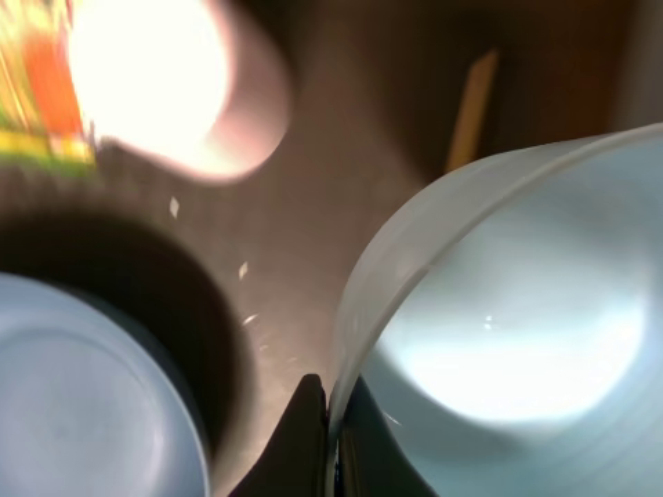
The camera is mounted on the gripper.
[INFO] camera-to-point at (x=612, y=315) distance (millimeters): 136
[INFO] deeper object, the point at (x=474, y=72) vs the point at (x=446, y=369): point at (x=474, y=72)
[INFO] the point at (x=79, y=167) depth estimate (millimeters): 238
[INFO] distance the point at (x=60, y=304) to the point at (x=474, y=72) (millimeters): 239
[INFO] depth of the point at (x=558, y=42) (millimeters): 225
